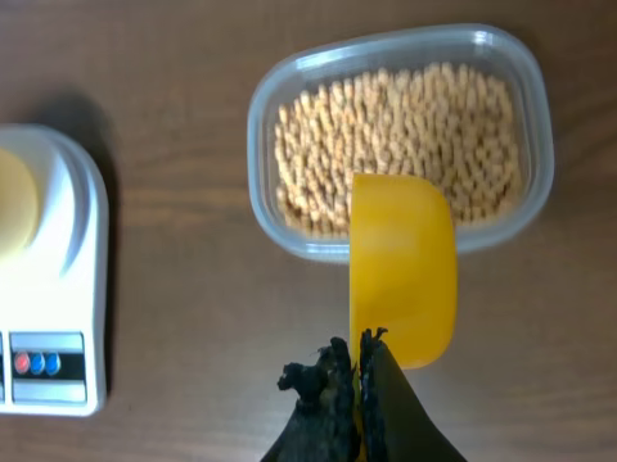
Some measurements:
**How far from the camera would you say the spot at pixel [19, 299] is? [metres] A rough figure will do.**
About 0.33 m

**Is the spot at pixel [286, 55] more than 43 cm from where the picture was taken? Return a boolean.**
False

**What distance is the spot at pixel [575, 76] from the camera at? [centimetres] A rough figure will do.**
About 26 cm

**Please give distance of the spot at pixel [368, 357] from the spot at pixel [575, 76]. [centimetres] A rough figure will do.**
About 27 cm

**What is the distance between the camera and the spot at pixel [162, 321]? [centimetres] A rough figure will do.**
About 32 cm

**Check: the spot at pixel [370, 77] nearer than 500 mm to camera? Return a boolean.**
True

